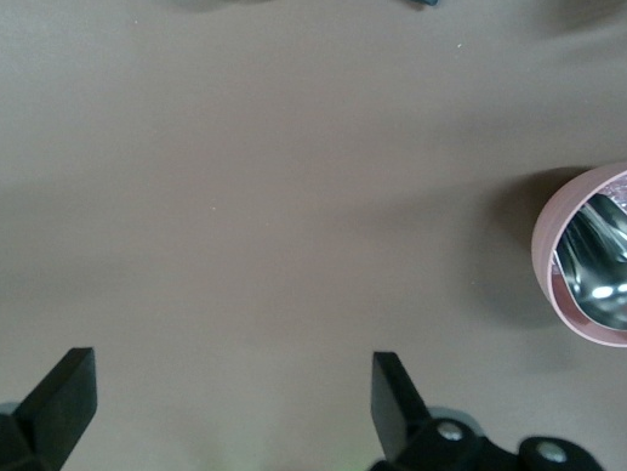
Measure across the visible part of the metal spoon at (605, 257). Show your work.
Actual size ≈ 13.1 cm
Edges: (605, 196), (605, 325)
Size in the image = 325 - 196 = 129 px
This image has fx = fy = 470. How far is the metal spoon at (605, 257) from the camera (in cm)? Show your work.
Depth = focal length * actual size / size in the image = 470 * 13.1 / 129 = 47.7 cm
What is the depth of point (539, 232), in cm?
49.3
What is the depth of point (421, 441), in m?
0.102
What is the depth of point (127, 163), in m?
0.512
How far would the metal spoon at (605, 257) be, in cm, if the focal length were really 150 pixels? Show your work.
Depth = focal length * actual size / size in the image = 150 * 13.1 / 129 = 15.2 cm
